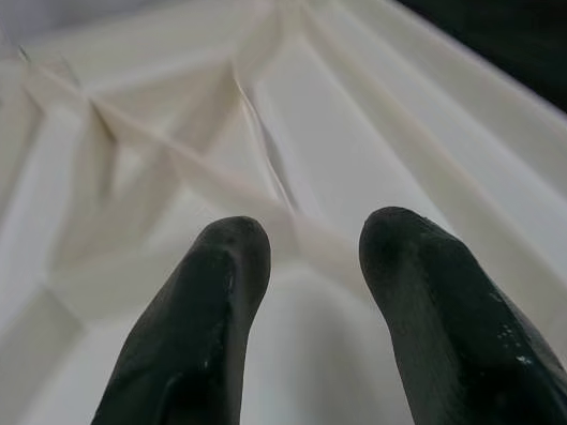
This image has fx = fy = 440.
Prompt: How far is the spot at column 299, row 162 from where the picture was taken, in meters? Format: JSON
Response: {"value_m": 0.245}

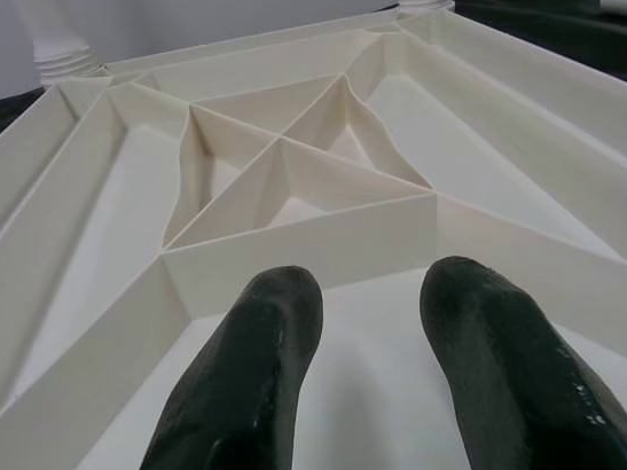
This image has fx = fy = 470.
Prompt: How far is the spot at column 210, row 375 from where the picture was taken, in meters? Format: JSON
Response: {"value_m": 0.063}

